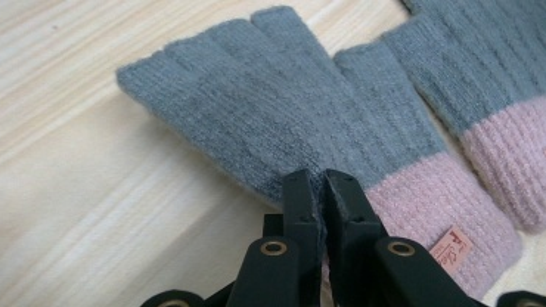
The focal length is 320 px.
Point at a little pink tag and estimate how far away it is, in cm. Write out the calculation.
Position in the image: (450, 251)
Edges: (441, 239), (463, 260)
Size in the image = √((463 - 441)² + (260 - 239)²) = 30 px
True size ≈ 1.1 cm
Depth = focal length · true size / size in the image = 320 · 1.1 / 30 = 11.7 cm
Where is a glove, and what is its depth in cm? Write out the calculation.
Position in the image: (244, 84)
Edges: (174, 42), (518, 244)
Size in the image = √((518 - 174)² + (244 - 42)²) = 399 px
True size ≈ 16.4 cm
Depth = focal length · true size / size in the image = 320 · 16.4 / 399 = 13.2 cm
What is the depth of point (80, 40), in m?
0.149
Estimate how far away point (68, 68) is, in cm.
14.4
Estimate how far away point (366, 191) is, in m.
0.123
